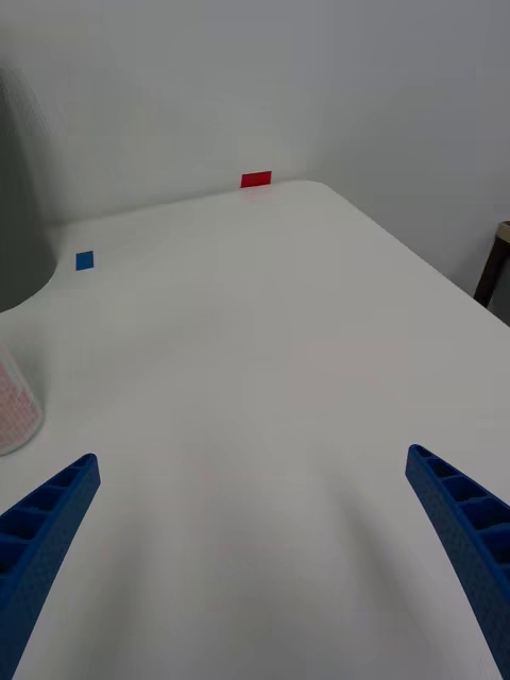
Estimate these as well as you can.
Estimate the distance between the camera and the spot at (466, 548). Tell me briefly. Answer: 0.101 m.
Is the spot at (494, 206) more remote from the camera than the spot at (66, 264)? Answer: Yes
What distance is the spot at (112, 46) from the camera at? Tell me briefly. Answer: Looks like 0.423 m.
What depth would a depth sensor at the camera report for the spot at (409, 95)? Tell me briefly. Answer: It's roughly 0.567 m from the lens.
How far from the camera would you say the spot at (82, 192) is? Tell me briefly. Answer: Approximately 0.509 m.
